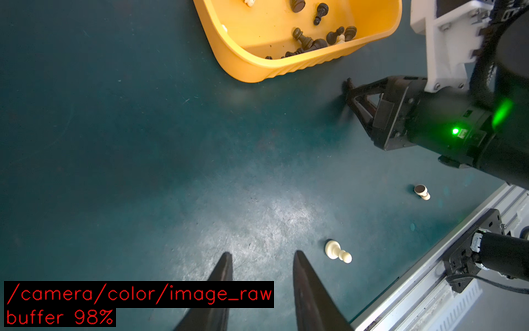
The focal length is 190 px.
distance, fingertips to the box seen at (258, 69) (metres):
0.148
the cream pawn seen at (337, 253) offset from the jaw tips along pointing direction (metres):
0.096
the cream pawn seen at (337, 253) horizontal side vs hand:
right
